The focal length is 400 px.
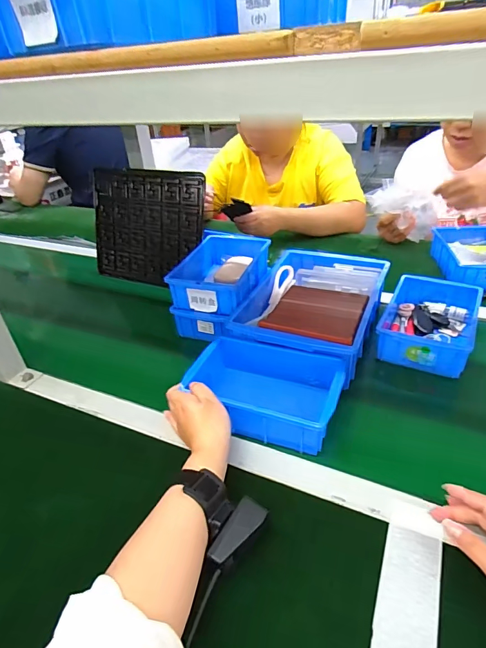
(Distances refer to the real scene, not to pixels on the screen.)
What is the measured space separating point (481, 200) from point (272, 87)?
2.771ft

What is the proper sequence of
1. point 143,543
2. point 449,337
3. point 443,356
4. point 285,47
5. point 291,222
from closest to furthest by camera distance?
point 285,47 → point 143,543 → point 443,356 → point 449,337 → point 291,222

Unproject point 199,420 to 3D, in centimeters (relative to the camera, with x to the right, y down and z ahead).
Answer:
(-5.0, 11.2, 46.2)

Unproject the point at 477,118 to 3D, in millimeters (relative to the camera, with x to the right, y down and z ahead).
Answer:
(576, -505, 979)

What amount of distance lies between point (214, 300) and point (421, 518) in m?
0.427

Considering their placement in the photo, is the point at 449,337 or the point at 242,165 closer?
the point at 449,337

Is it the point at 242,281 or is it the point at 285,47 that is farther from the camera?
the point at 242,281

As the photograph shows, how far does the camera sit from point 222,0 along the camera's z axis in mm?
447

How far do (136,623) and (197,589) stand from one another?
8.4 cm

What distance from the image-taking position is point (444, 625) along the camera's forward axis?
1.141 ft

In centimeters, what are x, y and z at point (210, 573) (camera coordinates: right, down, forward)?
(-3.0, 23.0, 36.8)

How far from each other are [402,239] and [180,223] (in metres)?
0.545

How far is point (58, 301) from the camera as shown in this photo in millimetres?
1646

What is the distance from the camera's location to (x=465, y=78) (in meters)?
0.957

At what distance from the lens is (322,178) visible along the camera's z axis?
114.0cm

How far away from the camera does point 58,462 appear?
499 mm

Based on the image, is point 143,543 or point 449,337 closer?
point 143,543

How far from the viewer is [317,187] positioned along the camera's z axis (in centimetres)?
115.7

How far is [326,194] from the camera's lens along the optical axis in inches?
45.35

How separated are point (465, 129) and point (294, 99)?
1.805 ft

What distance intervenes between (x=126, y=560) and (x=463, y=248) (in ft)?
2.892

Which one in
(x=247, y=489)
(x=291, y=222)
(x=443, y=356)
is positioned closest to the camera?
(x=247, y=489)

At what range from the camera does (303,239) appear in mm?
1058
